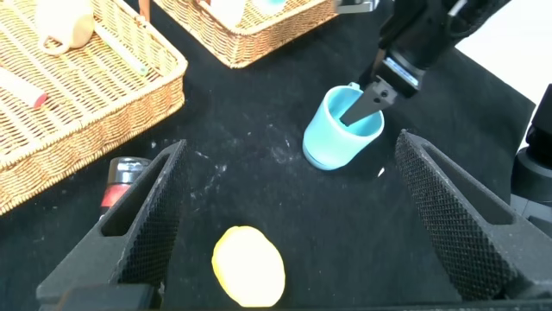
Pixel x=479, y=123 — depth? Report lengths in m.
0.547
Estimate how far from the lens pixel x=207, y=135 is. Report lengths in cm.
37.0
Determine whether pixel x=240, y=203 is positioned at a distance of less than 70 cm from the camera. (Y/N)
Y
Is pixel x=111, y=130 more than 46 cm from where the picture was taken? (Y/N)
N
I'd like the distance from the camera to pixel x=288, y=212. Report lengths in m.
0.344
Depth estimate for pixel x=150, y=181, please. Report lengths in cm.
9.6
